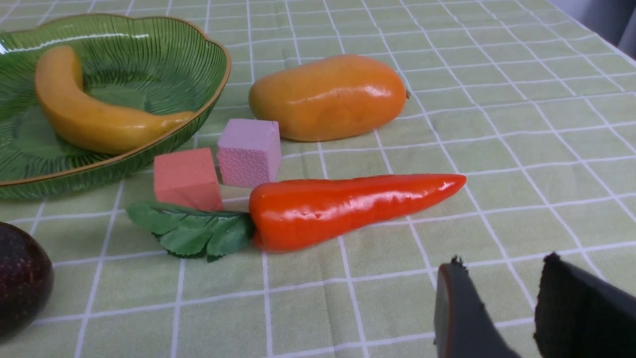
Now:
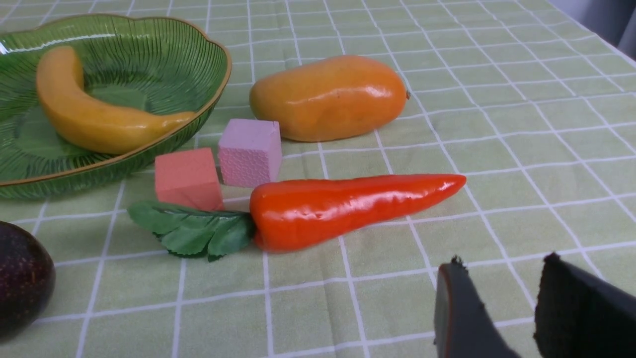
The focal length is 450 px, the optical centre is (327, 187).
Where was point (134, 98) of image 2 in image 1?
[133, 98]
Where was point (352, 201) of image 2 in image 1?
[351, 201]
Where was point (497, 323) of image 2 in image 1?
[497, 323]
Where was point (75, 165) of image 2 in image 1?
[74, 165]
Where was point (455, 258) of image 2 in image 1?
[455, 258]
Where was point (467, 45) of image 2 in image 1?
[467, 45]
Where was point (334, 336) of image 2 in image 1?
[333, 337]
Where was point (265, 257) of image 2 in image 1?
[264, 258]
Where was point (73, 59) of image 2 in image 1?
[72, 59]
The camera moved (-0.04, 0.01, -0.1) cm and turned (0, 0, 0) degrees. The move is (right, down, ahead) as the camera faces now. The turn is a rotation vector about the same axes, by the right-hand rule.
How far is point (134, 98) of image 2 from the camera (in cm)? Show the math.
Match in image 1: (133, 98)
Lens distortion: small
Corrected for the turn = (133, 98) rotated by (0, 0, 0) degrees = (133, 98)
Parallax in x = 133 - 134 = -1 px, too small to triangulate
Depth ≈ 41.0 cm
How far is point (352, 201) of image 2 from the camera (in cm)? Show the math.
Match in image 1: (351, 201)
Lens distortion: small
Corrected for the turn = (351, 201) rotated by (0, 0, 0) degrees = (351, 201)
Parallax in x = 351 - 352 = -1 px, too small to triangulate
Depth ≈ 27.8 cm
